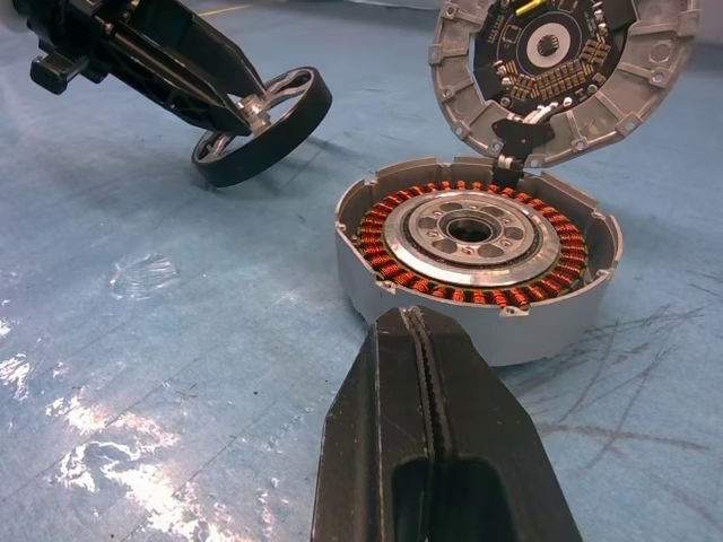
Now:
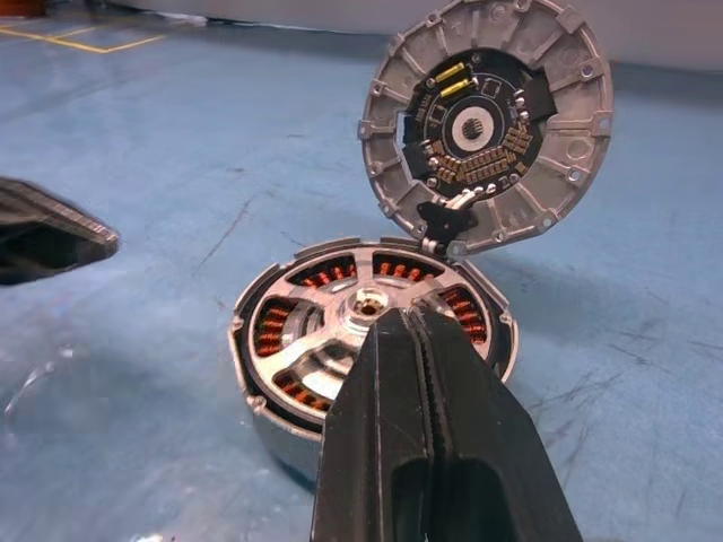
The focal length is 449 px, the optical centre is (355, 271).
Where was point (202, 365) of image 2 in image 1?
[284, 264]
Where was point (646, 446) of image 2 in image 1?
out of view
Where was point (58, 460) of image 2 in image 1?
[156, 323]
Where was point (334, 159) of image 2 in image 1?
[411, 112]
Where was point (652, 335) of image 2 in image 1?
out of view
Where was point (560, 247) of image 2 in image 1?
[642, 199]
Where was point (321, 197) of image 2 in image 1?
[398, 141]
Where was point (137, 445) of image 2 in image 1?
[225, 319]
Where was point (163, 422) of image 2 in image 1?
[248, 304]
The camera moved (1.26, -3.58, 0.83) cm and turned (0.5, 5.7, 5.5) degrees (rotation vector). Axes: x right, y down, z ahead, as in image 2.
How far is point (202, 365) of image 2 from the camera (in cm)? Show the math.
Same point in image 1: (284, 264)
Lens distortion: small
With the camera's turn undone = (284, 264) rotated by (-0.5, -5.7, -5.5) degrees = (237, 277)
Disparity in y = 277 − 365 = -88 px
Pixels from centre = 277 − 271 = 6 px
Depth = (focal length × move down − pixels from centre × move ahead) ÷ disparity = (449 × (-3.58) − 6 × 0.83) ÷ (-88) = (-1607.42 − 4.98) ÷ (-88) = -1612.4 ÷ (-88) = 18.3 cm
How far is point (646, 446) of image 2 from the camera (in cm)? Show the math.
Same point in image 1: out of view, so can't triangulate
Estimated depth ≈ 15.0 cm
